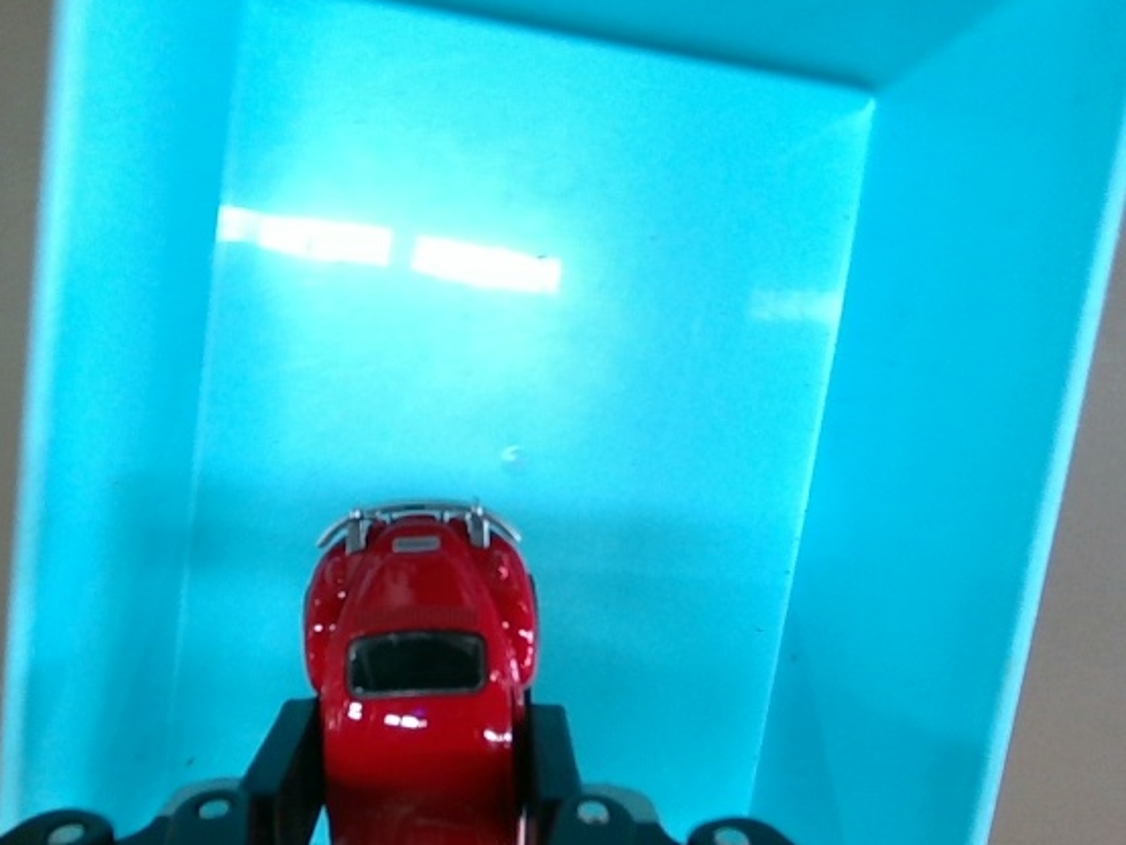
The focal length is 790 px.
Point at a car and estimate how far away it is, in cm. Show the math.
Location: (419, 604)
Edges: (322, 725), (523, 725)
Size in the image = 523 − 322 = 201 px
Real size ≈ 3.4 cm
Depth = focal length × real size / size in the image = 790 × 3.4 / 201 = 13.4 cm
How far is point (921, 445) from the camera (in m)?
0.224
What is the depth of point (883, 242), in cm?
25.5
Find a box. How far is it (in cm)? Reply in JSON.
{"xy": [704, 273], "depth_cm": 27.4}
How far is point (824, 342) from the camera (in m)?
0.278
